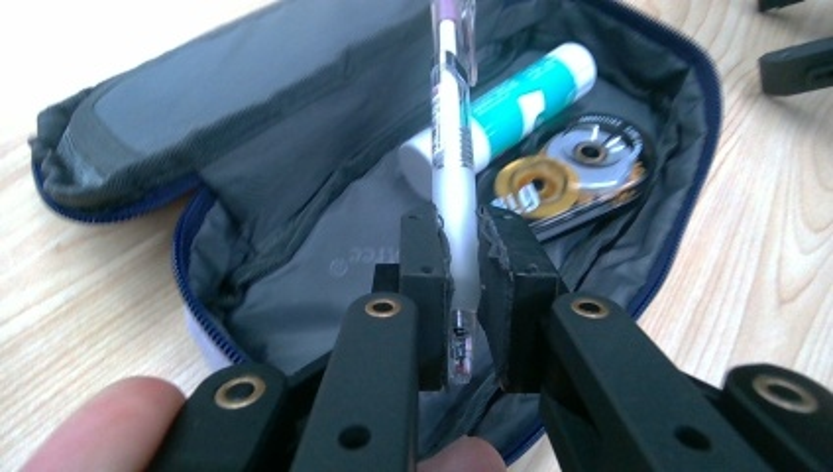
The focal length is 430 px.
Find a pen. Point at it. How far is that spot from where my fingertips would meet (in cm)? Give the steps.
Where the fingertips would meet: at (454, 243), depth ≈ 11.2 cm
Pen: at (448, 185), depth ≈ 10.6 cm
Ahead = object depth - fingertip depth = 10.6 - 11.2 = -0.6 cm
Right of the fingertips ≈ -0.2 cm
Down from the fingertips ≈ -1.4 cm
Total distance = sqrt(ahead^2 + right^2 + down^2) = sqrt((-0.6)^2 + (-0.2)^2 + (-1.4)^2) = 1.5 cm
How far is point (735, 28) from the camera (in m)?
0.263
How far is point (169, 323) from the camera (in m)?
0.147
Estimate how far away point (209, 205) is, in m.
0.134
